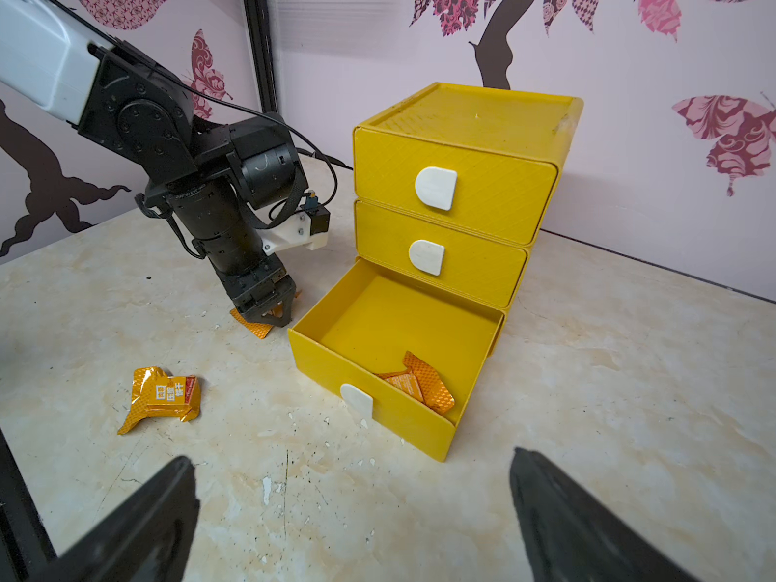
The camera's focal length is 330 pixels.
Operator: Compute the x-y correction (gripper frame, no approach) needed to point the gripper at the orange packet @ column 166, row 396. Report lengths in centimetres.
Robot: left 20.1 cm / down 16.5 cm
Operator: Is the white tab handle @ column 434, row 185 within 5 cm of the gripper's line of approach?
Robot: no
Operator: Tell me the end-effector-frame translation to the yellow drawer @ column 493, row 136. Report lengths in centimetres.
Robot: right 12.7 cm / up 6.5 cm / forward 27.7 cm
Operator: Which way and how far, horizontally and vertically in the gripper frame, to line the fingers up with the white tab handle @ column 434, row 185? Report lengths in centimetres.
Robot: right 7.0 cm / up 2.7 cm
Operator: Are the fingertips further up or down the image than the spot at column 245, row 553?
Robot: up
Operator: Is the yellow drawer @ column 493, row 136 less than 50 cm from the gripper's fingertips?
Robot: yes
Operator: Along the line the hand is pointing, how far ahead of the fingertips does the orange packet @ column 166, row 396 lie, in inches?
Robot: approximately 7.8 in
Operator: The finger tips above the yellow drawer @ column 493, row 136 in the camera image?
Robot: no
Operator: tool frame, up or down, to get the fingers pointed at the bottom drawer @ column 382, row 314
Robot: down
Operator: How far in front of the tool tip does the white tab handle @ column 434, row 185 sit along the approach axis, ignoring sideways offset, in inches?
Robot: approximately 9.9 in
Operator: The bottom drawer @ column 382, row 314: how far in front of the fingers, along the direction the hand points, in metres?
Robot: approximately 0.326 m
